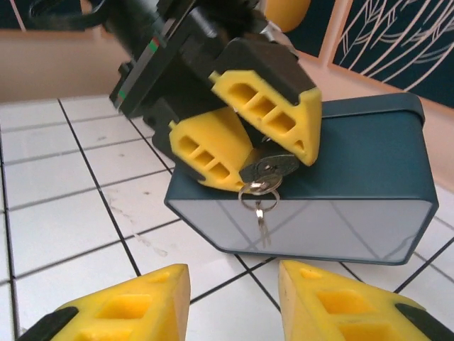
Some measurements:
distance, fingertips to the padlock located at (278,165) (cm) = 6.7
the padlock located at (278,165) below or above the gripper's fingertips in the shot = above
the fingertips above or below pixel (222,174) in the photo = below
